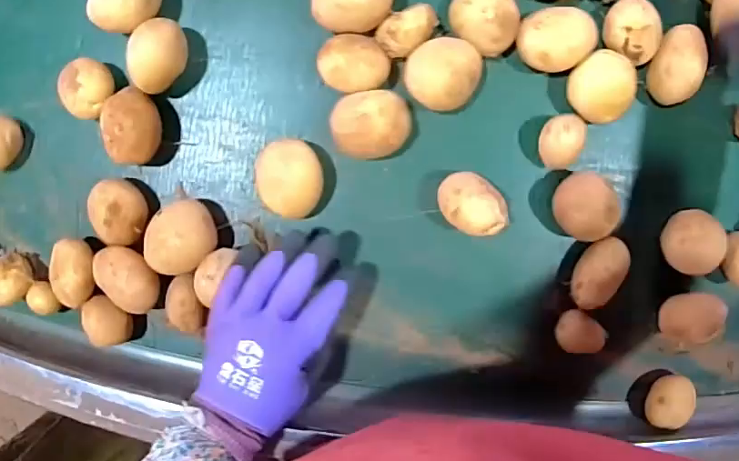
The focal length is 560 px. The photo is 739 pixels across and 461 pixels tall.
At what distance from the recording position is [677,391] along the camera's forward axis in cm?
43.2

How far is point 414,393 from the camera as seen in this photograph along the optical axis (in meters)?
0.464

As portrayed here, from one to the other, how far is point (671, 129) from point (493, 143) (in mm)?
167

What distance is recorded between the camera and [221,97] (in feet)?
1.461

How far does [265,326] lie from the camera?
375 millimetres

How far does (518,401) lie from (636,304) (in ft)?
0.433

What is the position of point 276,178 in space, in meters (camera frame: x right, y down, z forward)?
(-0.068, -0.037, 0.405)

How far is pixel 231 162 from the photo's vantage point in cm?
45.2

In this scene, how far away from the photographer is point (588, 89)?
1.322ft

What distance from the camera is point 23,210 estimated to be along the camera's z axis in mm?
455

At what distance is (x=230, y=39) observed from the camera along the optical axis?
43.8 centimetres

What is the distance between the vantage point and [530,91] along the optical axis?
1.436 feet

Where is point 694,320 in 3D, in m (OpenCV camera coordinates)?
(0.269, 0.086, 0.411)

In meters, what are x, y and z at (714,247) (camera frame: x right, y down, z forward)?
(0.285, 0.024, 0.404)
